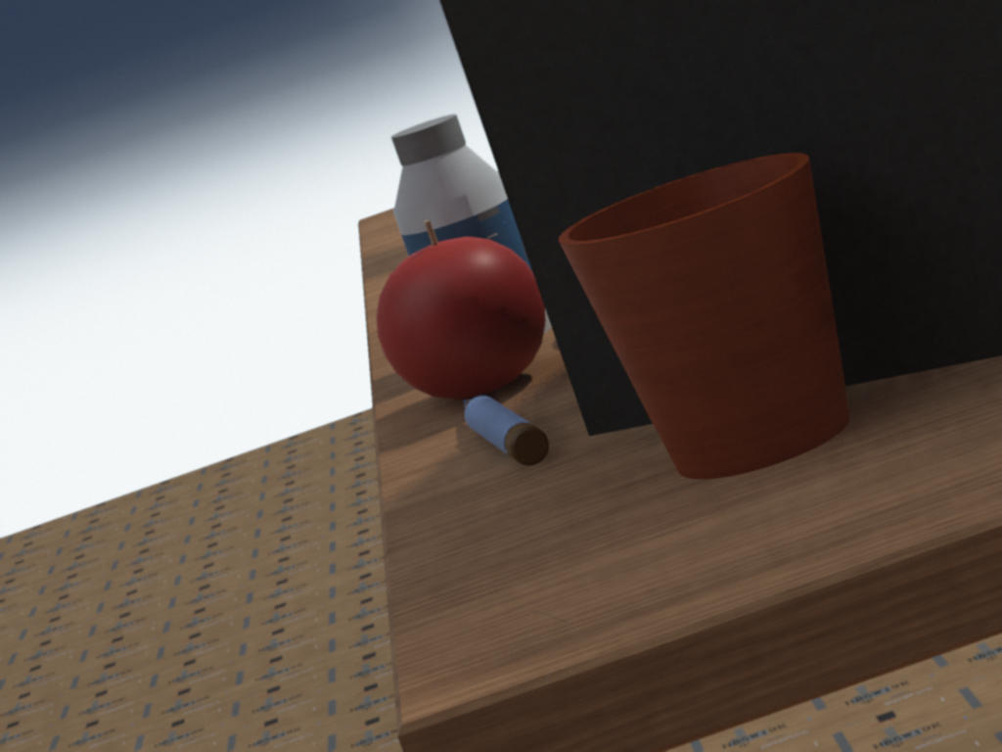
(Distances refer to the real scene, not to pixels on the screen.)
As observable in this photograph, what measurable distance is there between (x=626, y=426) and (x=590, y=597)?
17.7 cm

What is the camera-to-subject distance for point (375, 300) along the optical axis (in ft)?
4.270

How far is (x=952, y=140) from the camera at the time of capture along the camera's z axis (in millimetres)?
750

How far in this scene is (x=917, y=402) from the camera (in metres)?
0.747

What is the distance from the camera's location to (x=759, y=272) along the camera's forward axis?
0.716 metres

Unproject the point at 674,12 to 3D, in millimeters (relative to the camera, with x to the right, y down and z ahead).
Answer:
(55, -116, 778)

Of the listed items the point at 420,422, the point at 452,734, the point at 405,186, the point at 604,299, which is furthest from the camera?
the point at 405,186

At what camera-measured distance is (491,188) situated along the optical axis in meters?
1.039

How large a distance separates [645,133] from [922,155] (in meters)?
0.094

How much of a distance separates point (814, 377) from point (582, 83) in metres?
0.137

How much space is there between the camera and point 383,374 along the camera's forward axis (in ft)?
3.571

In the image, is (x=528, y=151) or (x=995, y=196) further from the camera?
(x=528, y=151)

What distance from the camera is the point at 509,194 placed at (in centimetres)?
82.9

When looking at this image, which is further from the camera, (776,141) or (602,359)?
(602,359)

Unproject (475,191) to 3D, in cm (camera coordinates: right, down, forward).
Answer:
(-1.1, -7.8, 103.3)

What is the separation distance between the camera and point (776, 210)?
71.5cm

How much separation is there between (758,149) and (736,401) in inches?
3.85

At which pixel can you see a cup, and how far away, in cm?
(721, 312), 71.7 cm
